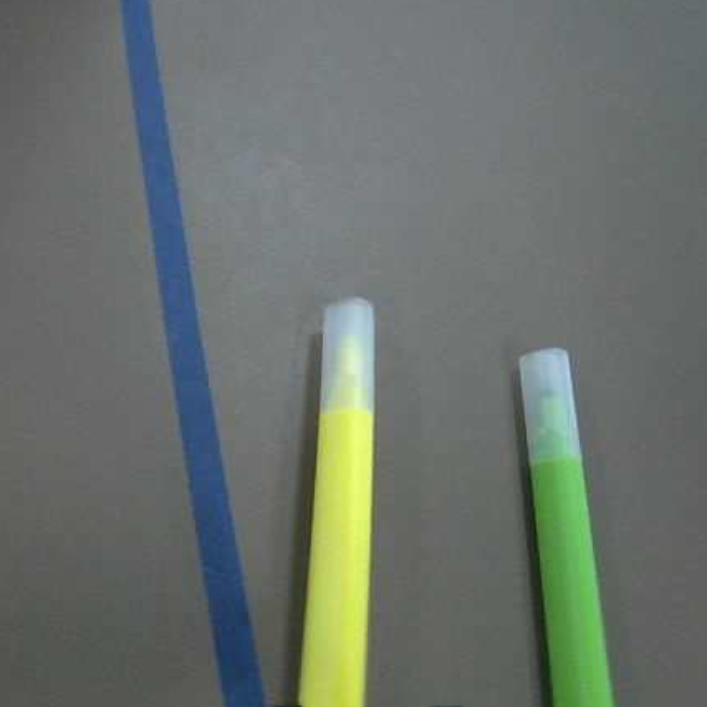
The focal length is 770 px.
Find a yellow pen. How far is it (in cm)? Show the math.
Position in the image: (338, 573)
Endpoints: (313, 513), (369, 516)
Span in the image = sqrt((369 - 313)^2 + (516 - 513)^2) = 56 px
True span ≈ 1.4 cm
Distance from the camera = focal length * true span / span in the image = 770 * 1.4 / 56 = 19.2 cm
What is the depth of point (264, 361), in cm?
22.6
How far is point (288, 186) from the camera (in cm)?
25.4
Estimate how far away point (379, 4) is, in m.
0.300
